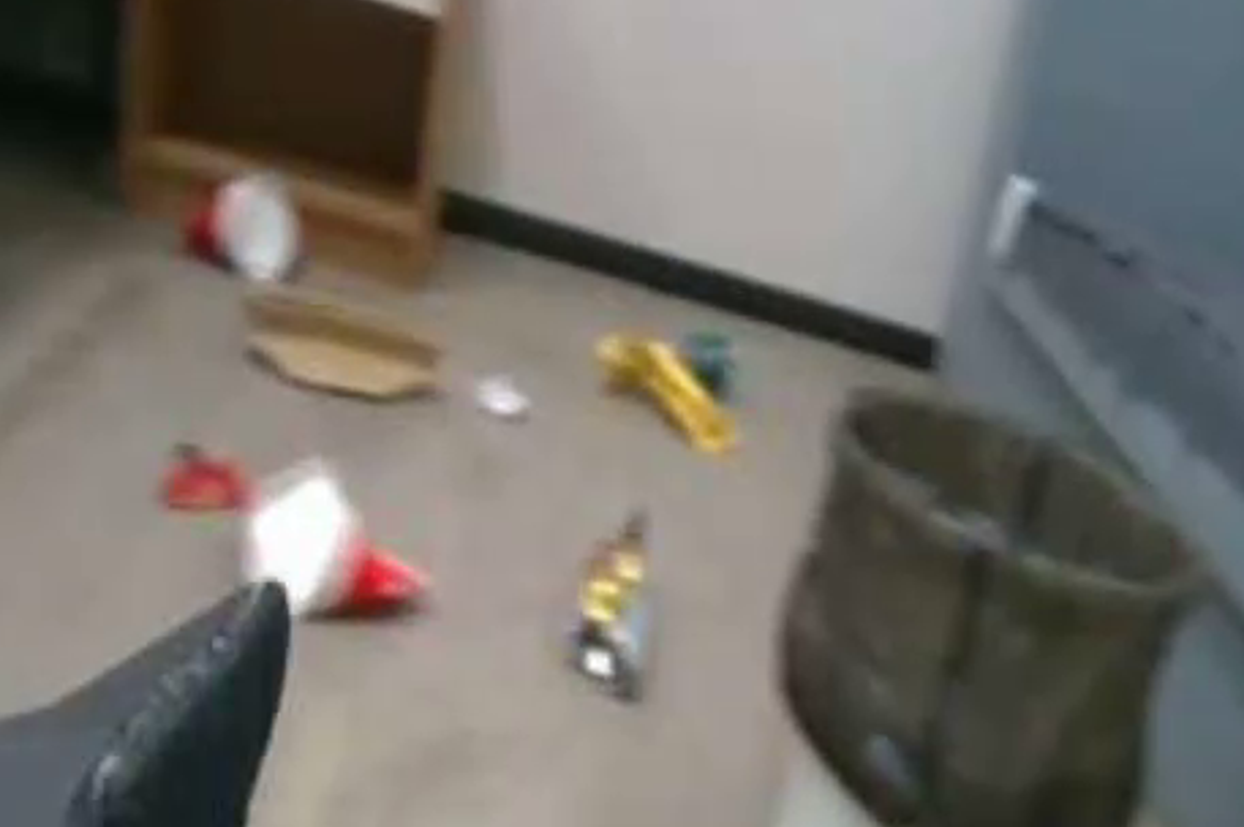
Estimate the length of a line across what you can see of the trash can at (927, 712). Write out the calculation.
True span ≈ 22.7 cm
Edges: (782, 674), (1140, 768)
Span in the image = √((1140 - 782)² + (768 - 674)²) = 370 px
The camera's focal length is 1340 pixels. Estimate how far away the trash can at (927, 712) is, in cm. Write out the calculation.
Depth = focal length × true span / span in the image = 1340 × 22.7 / 370 = 82.2 cm
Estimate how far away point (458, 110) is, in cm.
202.2
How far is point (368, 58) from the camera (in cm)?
189.2
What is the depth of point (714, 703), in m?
1.145
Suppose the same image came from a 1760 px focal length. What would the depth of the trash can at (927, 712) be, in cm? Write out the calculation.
Depth = focal length × true span / span in the image = 1760 × 22.7 / 370 = 108.0 cm
